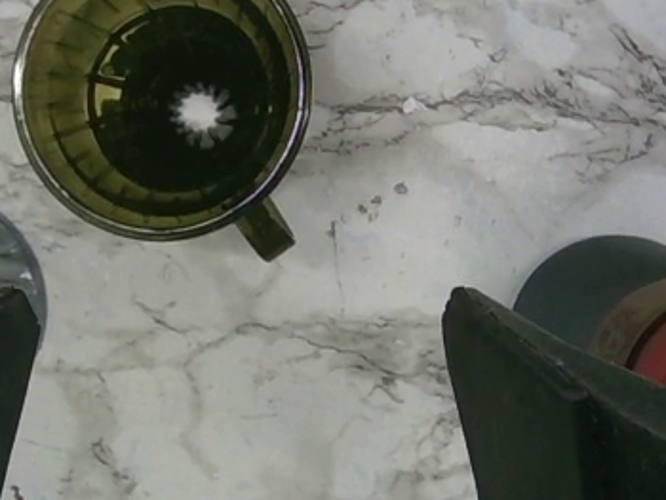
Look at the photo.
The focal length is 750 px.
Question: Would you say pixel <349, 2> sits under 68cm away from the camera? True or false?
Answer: True.

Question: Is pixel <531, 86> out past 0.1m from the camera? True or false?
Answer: True.

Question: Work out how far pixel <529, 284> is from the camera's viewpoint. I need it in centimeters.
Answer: 33.5cm.

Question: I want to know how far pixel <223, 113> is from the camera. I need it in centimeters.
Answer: 32.8cm.

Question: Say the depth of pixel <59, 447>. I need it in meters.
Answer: 0.347m.

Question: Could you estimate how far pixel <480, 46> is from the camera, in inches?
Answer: 13.1in.

